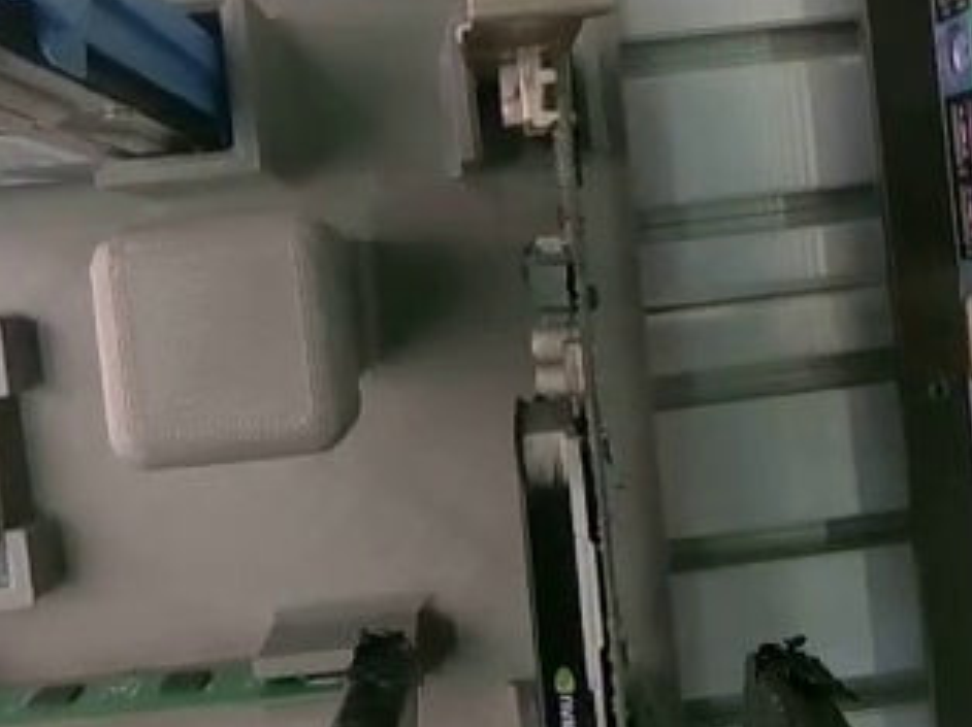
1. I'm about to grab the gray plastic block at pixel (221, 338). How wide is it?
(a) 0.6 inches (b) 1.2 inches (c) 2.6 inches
(b)
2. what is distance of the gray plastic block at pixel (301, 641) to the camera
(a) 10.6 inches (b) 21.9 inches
(a)
